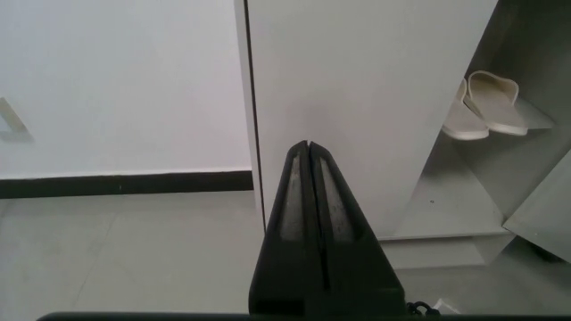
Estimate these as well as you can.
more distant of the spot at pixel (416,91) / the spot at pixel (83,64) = The spot at pixel (83,64).
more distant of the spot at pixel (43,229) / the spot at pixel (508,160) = The spot at pixel (43,229).
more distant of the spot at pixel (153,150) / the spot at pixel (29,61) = The spot at pixel (153,150).
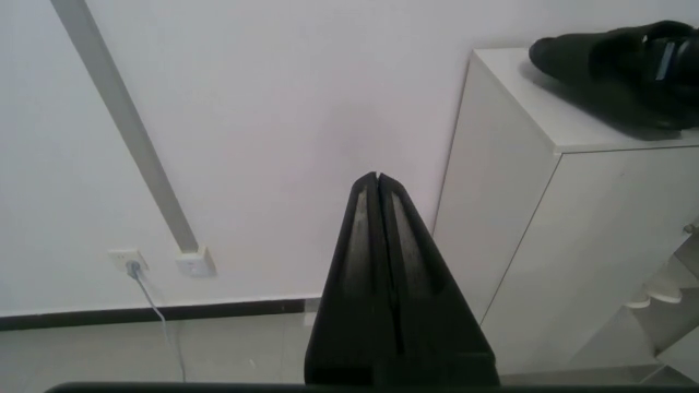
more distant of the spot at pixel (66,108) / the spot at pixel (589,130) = The spot at pixel (66,108).
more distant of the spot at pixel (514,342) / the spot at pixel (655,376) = The spot at pixel (655,376).
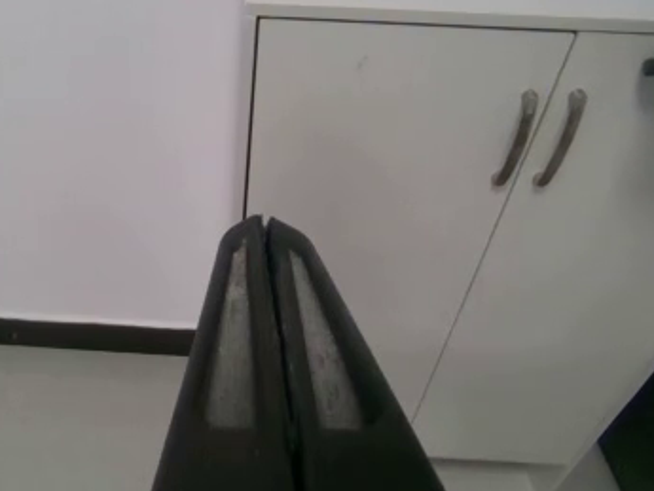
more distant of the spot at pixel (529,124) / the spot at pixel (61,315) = The spot at pixel (61,315).
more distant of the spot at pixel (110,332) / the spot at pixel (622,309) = The spot at pixel (110,332).
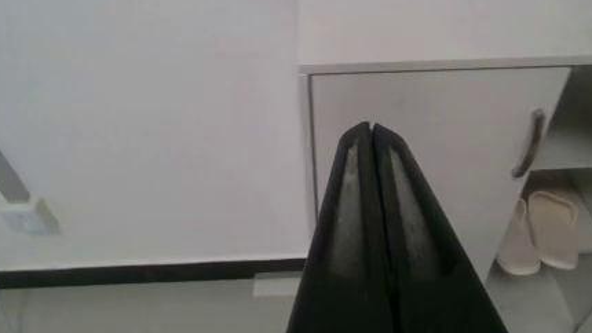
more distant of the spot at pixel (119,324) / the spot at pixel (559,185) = The spot at pixel (119,324).
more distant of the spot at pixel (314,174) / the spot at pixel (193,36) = The spot at pixel (193,36).
